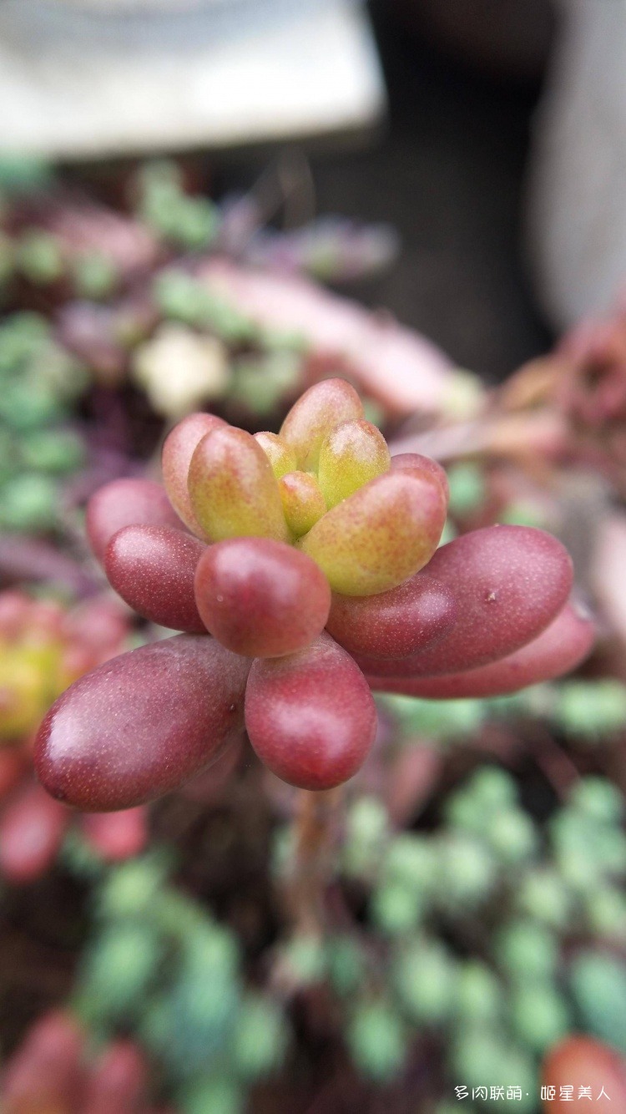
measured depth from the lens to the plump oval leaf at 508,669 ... 2.6 inches
